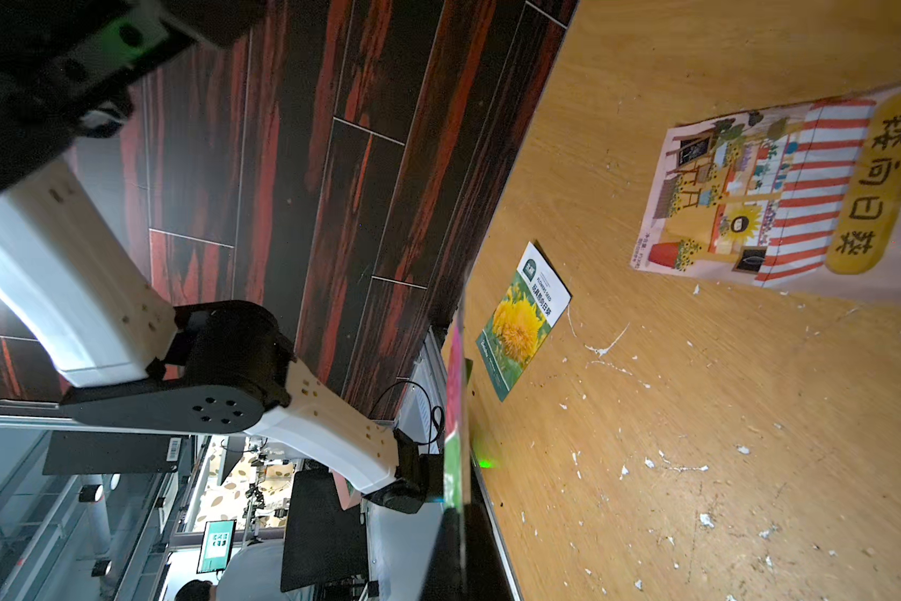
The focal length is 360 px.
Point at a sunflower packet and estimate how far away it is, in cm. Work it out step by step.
Pixel: (537, 299)
Opposite edges: (491, 380), (551, 267)
Size in the image = √((551 − 491)² + (380 − 267)²) = 128 px
True size ≈ 17.1 cm
Depth = focal length × true size ÷ size in the image = 360 × 17.1 ÷ 128 = 48.1 cm
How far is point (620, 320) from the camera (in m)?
0.33
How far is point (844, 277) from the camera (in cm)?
20.0
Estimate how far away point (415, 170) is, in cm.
60.2
